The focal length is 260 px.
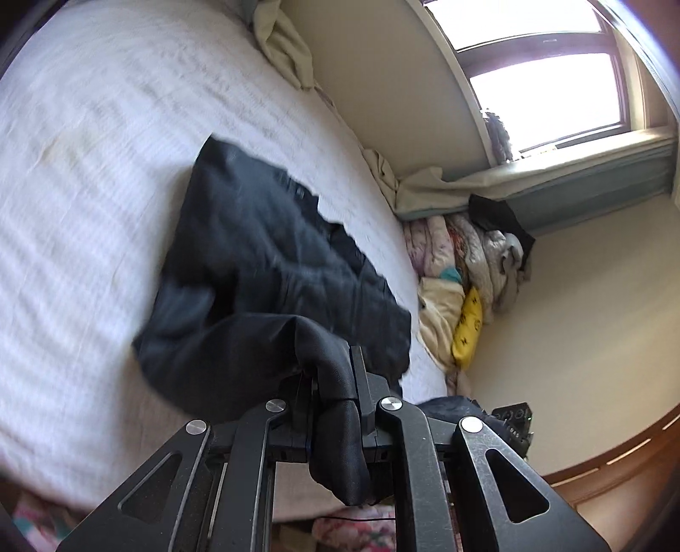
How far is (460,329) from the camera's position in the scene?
37.65 inches

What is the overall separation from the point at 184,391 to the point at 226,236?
0.146 m

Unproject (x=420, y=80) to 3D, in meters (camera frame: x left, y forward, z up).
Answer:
(-0.338, 0.705, 0.783)

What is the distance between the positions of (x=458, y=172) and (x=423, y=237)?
388 mm

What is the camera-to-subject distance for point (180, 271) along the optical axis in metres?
0.210

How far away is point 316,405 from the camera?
0.090m

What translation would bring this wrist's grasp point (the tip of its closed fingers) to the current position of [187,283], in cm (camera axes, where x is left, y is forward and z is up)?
(12.9, 8.1, 4.0)

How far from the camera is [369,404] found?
8.2 cm

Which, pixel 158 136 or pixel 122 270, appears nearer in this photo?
pixel 122 270

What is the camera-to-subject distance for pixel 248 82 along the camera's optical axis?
42.4 cm

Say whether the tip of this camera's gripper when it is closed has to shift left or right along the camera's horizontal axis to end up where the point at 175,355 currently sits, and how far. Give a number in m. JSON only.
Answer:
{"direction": "left", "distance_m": 0.116}

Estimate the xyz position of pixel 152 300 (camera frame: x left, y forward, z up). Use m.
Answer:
(0.163, 0.200, -0.011)

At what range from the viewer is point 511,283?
954 millimetres

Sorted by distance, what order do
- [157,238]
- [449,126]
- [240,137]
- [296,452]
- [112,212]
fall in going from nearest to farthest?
[296,452]
[112,212]
[157,238]
[240,137]
[449,126]

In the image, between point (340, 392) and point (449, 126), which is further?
point (449, 126)

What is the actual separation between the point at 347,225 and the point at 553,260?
4.038 feet

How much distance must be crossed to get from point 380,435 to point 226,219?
0.766 feet

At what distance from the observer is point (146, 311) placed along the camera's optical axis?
0.192 metres

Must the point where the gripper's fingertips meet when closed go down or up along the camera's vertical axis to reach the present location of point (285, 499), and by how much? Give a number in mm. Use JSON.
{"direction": "down", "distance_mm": 216}

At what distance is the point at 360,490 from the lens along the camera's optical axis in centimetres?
6.8

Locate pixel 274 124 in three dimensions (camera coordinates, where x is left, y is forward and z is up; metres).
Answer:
(0.118, 0.466, 0.347)

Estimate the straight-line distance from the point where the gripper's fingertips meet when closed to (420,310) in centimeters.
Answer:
81.8

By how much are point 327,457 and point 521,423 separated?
426mm

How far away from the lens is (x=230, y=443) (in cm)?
6.5

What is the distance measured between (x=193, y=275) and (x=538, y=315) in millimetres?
1374

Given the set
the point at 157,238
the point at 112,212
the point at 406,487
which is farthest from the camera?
the point at 157,238

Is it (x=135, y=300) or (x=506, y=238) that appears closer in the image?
(x=135, y=300)
